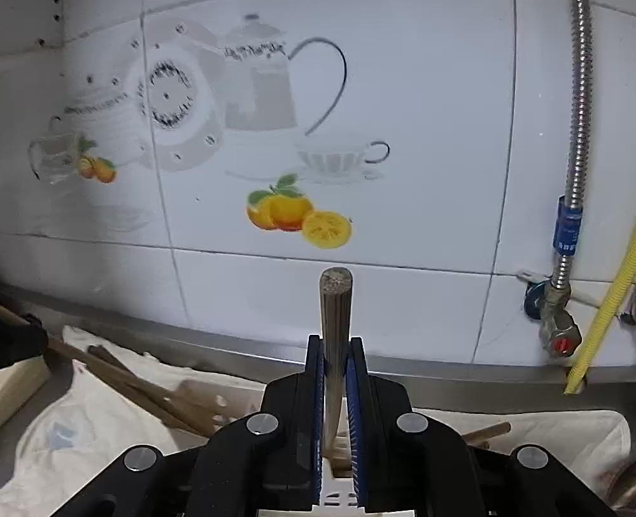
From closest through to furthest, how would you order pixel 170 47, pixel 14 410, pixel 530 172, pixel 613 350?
pixel 530 172, pixel 170 47, pixel 613 350, pixel 14 410

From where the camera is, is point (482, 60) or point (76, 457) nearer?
point (482, 60)

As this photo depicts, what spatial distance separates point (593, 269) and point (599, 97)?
16.0 centimetres

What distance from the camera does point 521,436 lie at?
364 mm

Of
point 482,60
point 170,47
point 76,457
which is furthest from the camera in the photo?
point 76,457

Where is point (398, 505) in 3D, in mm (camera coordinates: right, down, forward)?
(16, 49, 66)

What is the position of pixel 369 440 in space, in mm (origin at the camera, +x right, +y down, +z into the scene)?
(10, 37, 74)

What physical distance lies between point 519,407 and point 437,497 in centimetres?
39.0

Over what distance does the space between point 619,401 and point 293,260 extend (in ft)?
1.350

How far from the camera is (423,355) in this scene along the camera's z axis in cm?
39.8

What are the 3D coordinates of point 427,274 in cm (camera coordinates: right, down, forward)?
(10.1, 1.5, 35.4)

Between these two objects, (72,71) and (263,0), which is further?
(72,71)

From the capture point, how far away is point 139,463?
0.207 feet

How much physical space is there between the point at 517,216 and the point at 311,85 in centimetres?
20.7

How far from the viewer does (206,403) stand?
33.9cm

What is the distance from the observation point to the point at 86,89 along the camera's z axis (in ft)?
1.143

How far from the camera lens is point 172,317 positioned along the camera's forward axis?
46.5cm

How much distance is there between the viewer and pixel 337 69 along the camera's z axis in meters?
0.289

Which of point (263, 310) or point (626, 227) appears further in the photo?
point (263, 310)

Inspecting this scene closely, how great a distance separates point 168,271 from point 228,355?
11.9 cm

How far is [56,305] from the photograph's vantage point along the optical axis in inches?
19.95

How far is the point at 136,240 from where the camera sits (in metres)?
0.424

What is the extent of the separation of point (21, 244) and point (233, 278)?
402 mm
